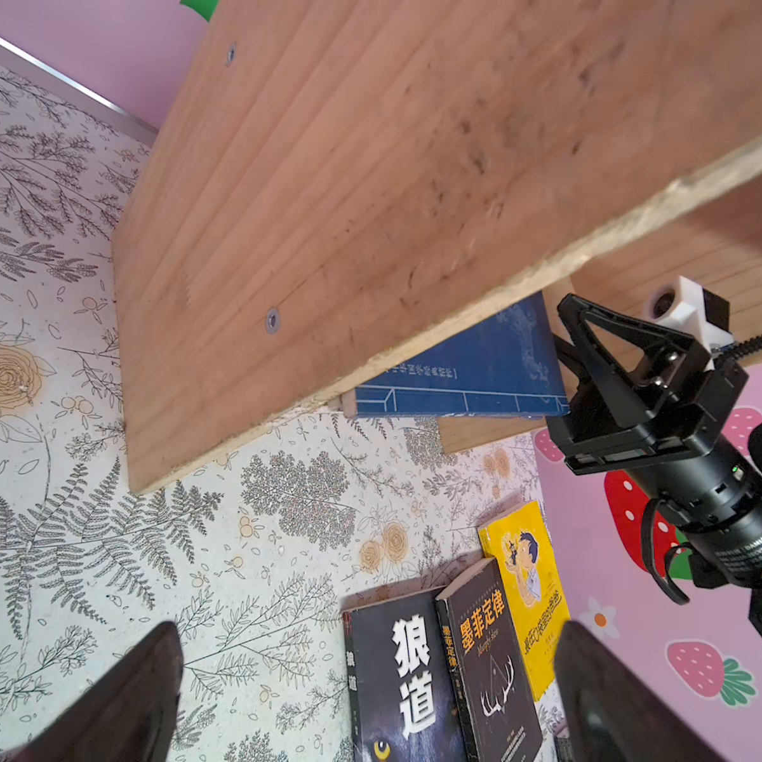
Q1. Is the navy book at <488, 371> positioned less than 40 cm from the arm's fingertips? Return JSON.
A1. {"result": true}

